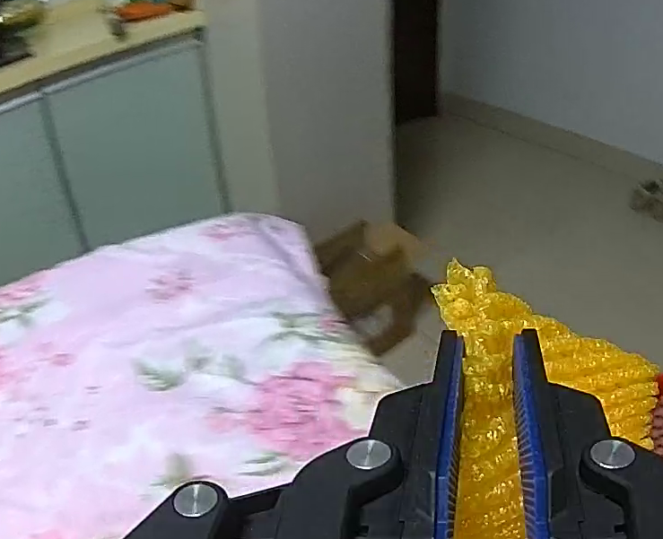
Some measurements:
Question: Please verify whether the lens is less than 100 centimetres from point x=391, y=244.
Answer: No.

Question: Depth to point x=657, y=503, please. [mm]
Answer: About 57 millimetres.

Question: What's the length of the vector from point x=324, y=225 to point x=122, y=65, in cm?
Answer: About 58.0 centimetres.

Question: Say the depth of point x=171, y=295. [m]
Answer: About 0.466 metres.

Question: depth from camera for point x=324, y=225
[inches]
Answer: About 49.7 inches.

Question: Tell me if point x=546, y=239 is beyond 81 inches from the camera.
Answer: No.

